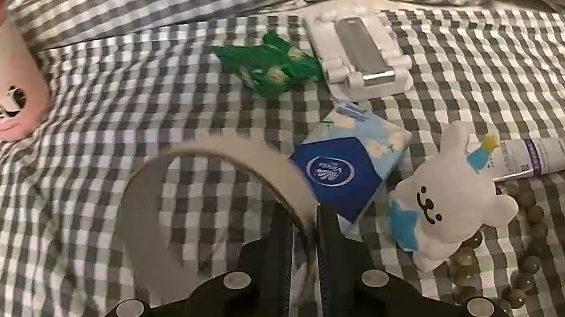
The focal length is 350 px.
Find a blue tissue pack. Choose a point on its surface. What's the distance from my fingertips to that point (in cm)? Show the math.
Where the fingertips would meet: pixel (299, 215), depth ≈ 13.1 cm
Blue tissue pack: pixel (349, 155), depth ≈ 19.1 cm
Ahead = object depth - fingertip depth = 19.1 - 13.1 = 6.0 cm
Right of the fingertips ≈ 2.7 cm
Down from the fingertips ≈ -1.8 cm
Straight-line distance = sqrt(ahead^2 + right^2 + down^2) = sqrt(6.0^2 + 2.7^2 + (-1.8)^2) = 6.8 cm
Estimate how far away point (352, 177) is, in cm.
18.3
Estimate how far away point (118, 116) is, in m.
0.24
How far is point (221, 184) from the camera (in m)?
0.20
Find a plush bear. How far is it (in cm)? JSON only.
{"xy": [446, 201], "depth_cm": 14.3}
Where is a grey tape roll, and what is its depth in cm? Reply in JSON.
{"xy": [137, 226], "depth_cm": 14.5}
